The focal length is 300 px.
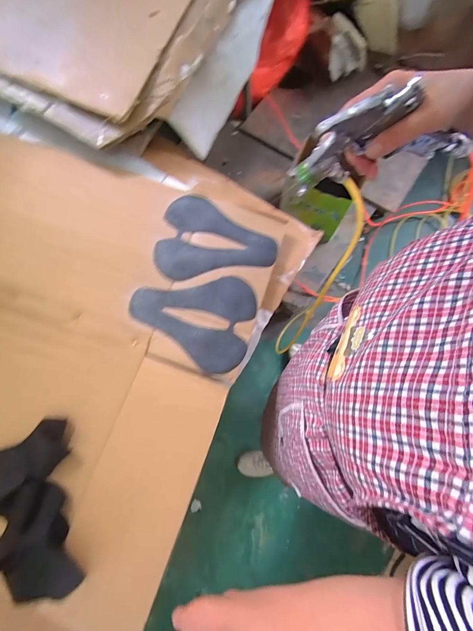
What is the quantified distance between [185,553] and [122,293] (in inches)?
41.45

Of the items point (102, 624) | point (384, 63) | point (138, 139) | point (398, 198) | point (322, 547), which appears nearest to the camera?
point (102, 624)

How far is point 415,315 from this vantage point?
0.238m

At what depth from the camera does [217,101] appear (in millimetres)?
737

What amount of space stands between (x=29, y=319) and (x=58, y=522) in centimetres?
37.4

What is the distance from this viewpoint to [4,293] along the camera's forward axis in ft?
1.997

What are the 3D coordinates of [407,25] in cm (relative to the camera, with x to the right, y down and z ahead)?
(83.1, -140.3, 147.3)

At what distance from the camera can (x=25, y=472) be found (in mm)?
531

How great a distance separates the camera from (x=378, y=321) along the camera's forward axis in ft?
0.918

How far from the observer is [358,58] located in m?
1.297

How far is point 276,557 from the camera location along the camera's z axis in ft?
3.709

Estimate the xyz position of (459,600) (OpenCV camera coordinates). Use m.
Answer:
(0.123, 0.157, 0.167)

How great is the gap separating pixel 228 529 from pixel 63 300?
107.5 centimetres

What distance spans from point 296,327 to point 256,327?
692 millimetres

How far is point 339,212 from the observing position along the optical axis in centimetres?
112.0

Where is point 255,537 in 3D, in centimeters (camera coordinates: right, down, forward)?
(7.2, 85.0, 116.2)

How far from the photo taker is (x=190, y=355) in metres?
0.588

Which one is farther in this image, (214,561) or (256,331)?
(214,561)

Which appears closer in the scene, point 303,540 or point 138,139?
point 138,139

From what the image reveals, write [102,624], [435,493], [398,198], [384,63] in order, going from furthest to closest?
[384,63] > [398,198] > [102,624] > [435,493]

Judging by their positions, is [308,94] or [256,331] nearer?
[256,331]

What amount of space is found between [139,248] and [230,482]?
101.3cm

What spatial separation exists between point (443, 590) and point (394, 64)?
195.4 centimetres
